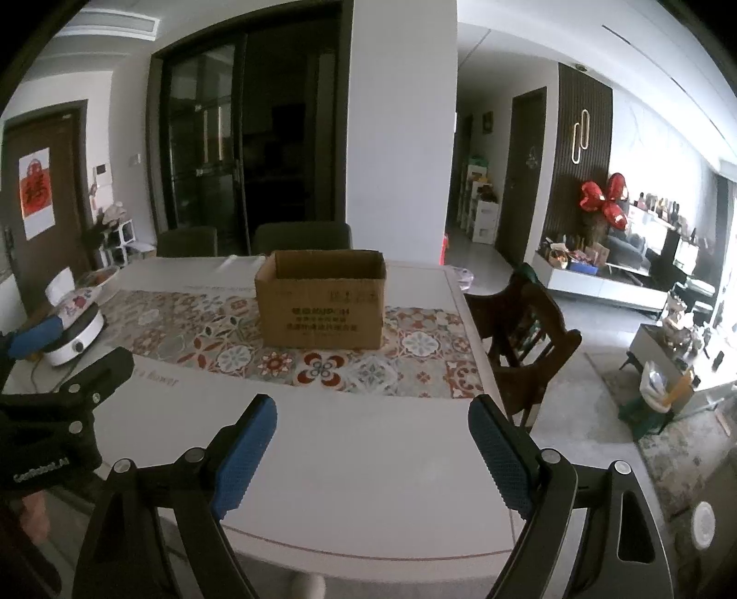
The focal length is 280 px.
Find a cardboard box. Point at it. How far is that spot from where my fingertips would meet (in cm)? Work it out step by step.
Where the fingertips would meet: pixel (375, 395), depth ~ 12.9 cm
Cardboard box: pixel (318, 300), depth ~ 47.7 cm
Ahead = object depth - fingertip depth = 47.7 - 12.9 = 34.8 cm
Right of the fingertips ~ -9.3 cm
Down from the fingertips ~ -6.5 cm
Total distance = sqrt(ahead**2 + right**2 + down**2) = sqrt(34.8**2 + (-9.3)**2 + (-6.5)**2) = 36.6 cm
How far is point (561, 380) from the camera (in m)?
1.445
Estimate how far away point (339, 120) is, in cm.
128.2
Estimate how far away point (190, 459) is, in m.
0.069
